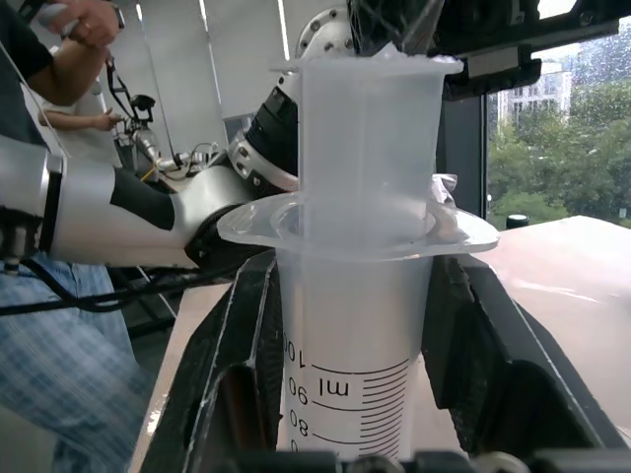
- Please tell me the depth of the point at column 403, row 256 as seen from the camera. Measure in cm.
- 7.2 cm from the camera.
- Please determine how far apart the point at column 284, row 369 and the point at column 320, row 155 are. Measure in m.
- roughly 0.051 m
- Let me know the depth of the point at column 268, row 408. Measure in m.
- I'd say 0.067 m.
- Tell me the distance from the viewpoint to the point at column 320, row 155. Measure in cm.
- The depth is 7.1 cm.
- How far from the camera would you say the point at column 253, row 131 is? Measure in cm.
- Close to 24.8 cm.
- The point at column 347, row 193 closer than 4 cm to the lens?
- No.
